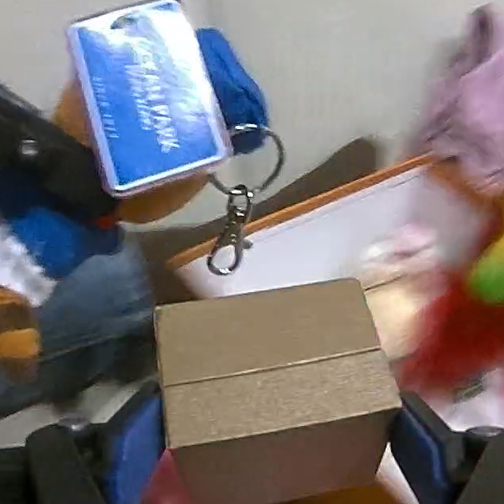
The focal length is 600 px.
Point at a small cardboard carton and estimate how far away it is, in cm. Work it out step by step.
Location: (281, 392)
Edges: (164, 413), (393, 378)
Size in pixels = sqrt((393 - 164)^2 + (413 - 378)^2) = 232 px
True size: about 5.2 cm
Depth = focal length * true size / size in pixels = 600 * 5.2 / 232 = 13.4 cm
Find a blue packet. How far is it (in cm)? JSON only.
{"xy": [130, 90], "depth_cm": 16.2}
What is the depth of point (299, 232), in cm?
37.2
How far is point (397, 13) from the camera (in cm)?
59.8
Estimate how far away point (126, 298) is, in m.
0.39
